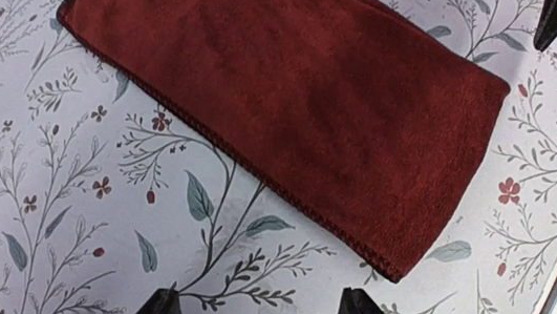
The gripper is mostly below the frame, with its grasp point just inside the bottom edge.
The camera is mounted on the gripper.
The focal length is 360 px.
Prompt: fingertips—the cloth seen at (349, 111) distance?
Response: 13.9 cm.

